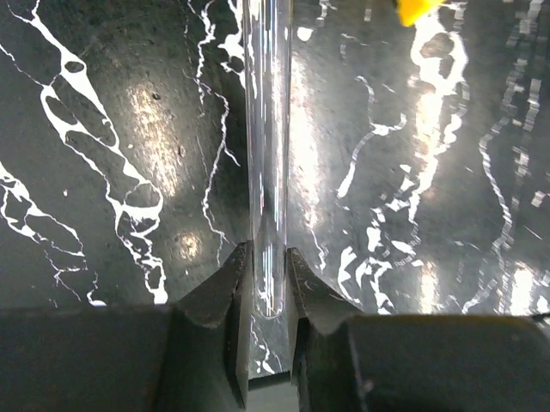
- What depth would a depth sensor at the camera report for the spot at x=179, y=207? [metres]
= 0.167
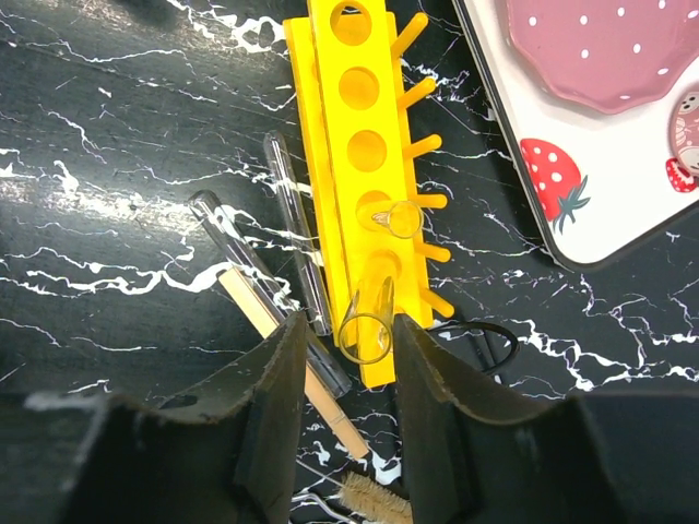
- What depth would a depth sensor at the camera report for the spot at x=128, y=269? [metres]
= 0.290
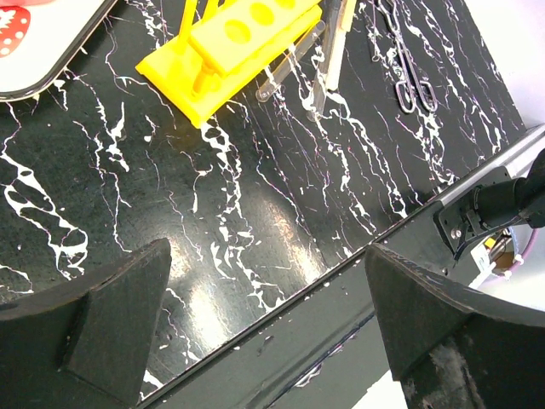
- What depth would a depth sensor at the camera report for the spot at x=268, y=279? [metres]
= 0.325
